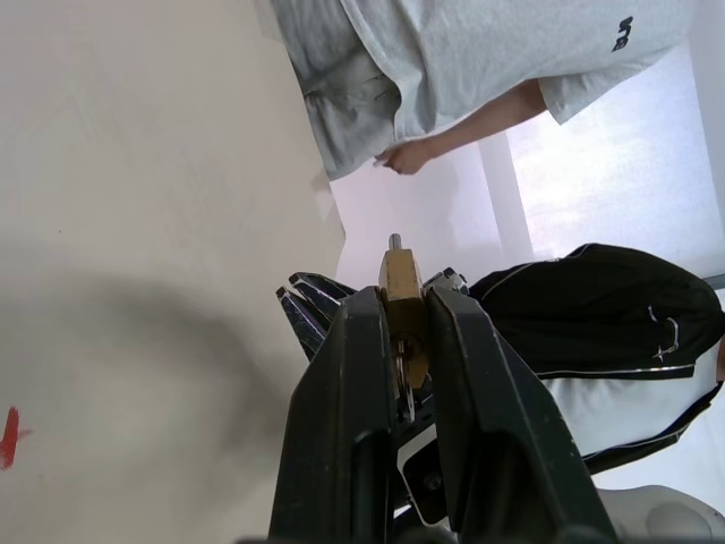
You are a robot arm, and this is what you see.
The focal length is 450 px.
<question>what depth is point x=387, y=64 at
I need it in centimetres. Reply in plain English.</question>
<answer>Seen from the camera, point x=387, y=64 lies at a depth of 65.1 cm.</answer>
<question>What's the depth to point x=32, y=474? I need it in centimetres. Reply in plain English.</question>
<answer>Point x=32, y=474 appears at a camera distance of 12.0 cm.</answer>
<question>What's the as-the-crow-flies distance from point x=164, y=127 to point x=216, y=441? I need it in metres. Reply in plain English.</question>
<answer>Measured in 3D, the distance from point x=164, y=127 to point x=216, y=441 is 0.162 m.</answer>
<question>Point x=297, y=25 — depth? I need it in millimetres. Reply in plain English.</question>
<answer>From the viewpoint of this photo, point x=297, y=25 is 650 mm away.</answer>
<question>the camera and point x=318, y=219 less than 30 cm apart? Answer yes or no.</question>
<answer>no</answer>
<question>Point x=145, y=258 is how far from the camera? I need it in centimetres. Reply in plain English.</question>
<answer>The distance between the lens and point x=145, y=258 is 19.2 cm.</answer>
